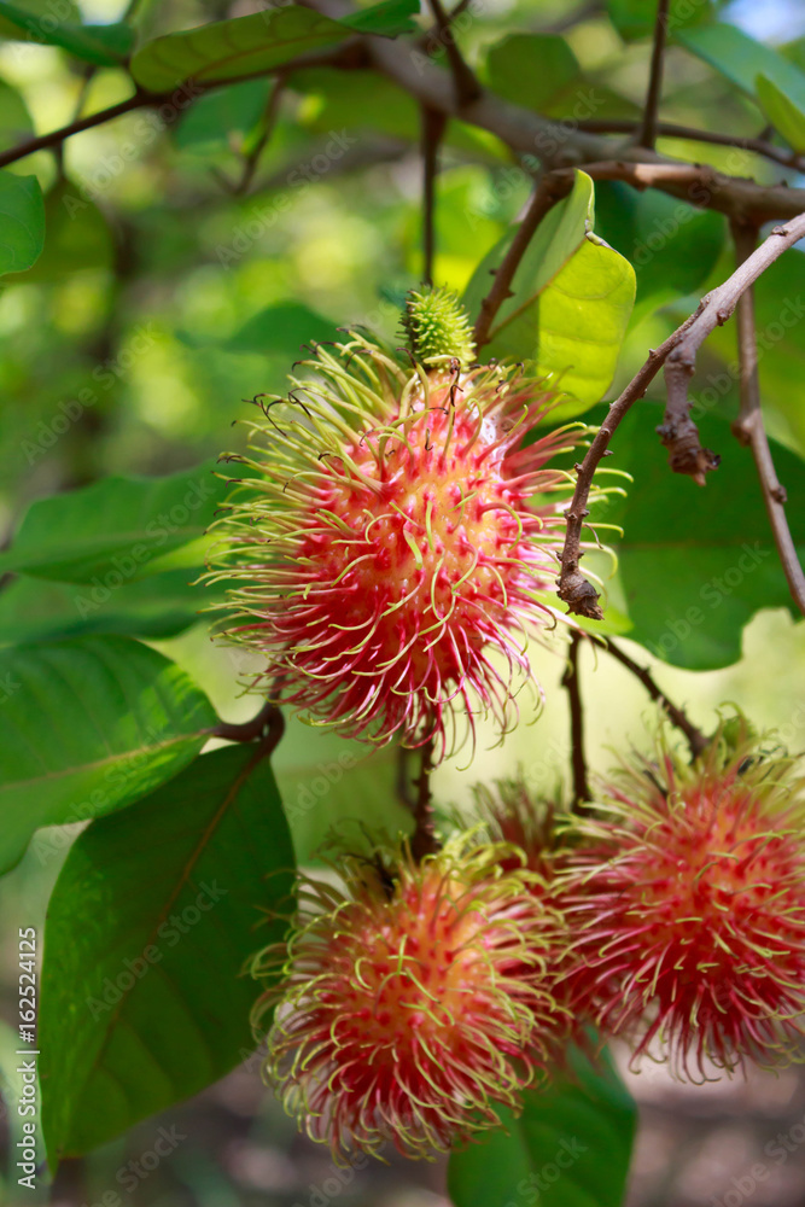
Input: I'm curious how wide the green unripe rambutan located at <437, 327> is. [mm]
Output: 9 millimetres.
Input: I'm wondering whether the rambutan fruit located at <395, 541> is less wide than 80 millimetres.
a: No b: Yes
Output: b
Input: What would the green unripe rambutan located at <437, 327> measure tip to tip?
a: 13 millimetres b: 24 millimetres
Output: a
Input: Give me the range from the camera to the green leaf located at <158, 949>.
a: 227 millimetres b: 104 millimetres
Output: a
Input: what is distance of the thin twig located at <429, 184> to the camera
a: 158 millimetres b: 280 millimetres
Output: b
